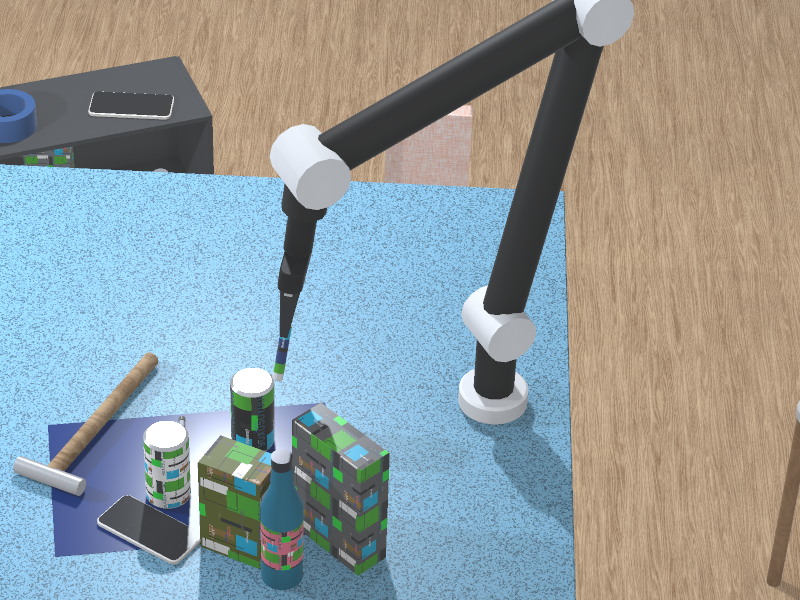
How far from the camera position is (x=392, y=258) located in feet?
12.665

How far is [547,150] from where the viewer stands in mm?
3277

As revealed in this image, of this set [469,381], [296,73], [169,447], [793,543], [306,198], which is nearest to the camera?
[306,198]

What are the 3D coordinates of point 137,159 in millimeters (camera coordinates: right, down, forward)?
(-533, -285, 4647)

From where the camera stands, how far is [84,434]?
136.22 inches

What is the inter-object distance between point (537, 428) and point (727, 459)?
1289mm

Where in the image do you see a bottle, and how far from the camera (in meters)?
[281,526], 3.175 meters

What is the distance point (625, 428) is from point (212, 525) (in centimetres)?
169.5

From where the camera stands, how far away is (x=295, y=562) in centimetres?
323.0

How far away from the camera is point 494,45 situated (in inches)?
123.44

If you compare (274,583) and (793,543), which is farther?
(793,543)

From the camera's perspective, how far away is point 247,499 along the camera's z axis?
320.8cm

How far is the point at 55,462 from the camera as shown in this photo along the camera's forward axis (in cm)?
340.8

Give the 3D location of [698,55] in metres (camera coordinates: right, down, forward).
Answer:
(0.774, -0.634, 5.933)

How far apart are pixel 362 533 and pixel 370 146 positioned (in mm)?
553

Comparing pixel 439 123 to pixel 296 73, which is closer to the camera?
pixel 439 123

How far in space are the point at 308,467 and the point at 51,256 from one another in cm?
80.4

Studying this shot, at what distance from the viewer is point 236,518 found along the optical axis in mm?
3242
